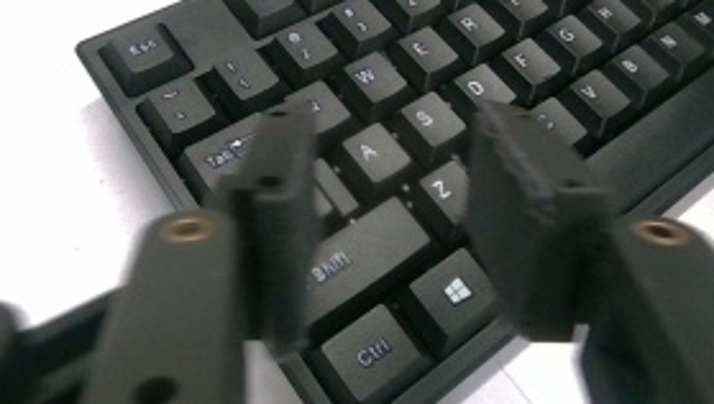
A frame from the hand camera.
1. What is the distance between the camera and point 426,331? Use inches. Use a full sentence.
The distance from the camera to point 426,331 is 4.8 in.
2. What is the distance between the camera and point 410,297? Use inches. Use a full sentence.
The distance from the camera to point 410,297 is 4.9 in.
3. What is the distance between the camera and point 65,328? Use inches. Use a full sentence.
The distance from the camera to point 65,328 is 2.7 in.
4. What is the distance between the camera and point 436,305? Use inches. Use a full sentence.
The distance from the camera to point 436,305 is 4.8 in.
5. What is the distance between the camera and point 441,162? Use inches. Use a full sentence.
The distance from the camera to point 441,162 is 5.6 in.
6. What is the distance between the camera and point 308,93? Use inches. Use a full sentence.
The distance from the camera to point 308,93 is 5.7 in.
